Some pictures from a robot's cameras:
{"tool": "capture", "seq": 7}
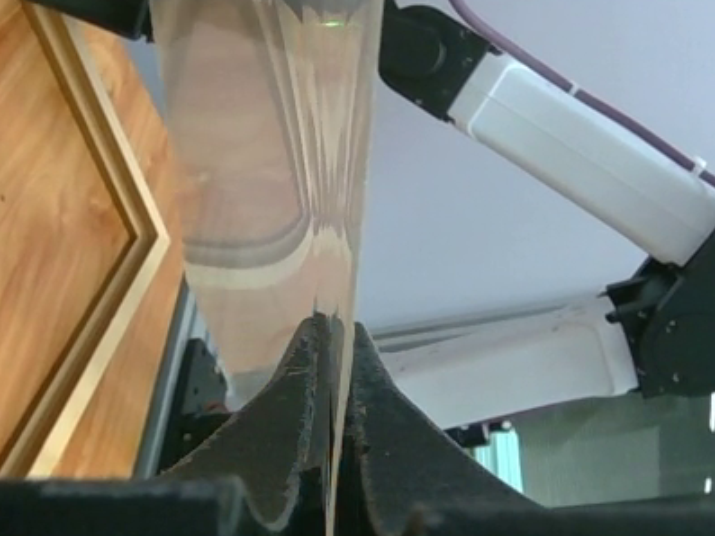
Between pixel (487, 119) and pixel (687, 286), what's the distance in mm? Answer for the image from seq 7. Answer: 161 mm.
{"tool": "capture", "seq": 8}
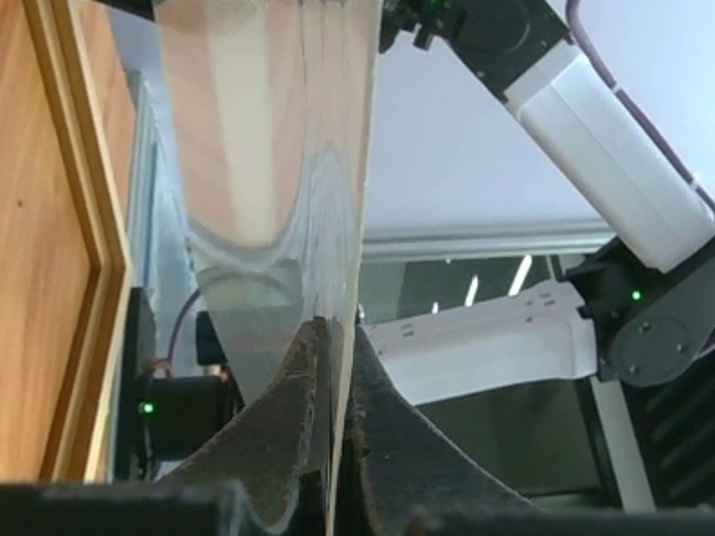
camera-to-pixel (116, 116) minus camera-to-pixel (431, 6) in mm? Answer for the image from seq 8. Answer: 131 mm.
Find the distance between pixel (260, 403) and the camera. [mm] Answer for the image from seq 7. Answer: 99 mm.
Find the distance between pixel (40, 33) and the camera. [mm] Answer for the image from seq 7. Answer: 504 mm.
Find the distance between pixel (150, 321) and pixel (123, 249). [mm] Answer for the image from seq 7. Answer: 61 mm.
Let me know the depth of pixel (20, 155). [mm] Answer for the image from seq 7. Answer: 465 mm.
